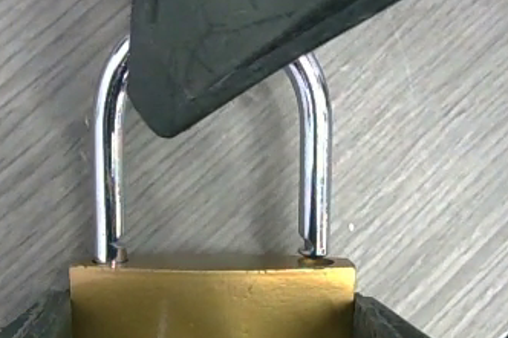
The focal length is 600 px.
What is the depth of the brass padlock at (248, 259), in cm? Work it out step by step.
Actual size ≈ 6.1 cm
Edge pixels: (96, 254), (353, 264)
Size in the image = √((353 - 96)² + (264 - 254)²) = 257 px
Depth = focal length · actual size / size in the image = 600 · 6.1 / 257 = 14.2 cm
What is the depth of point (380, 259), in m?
0.168
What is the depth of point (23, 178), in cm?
14.8
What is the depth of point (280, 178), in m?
0.160
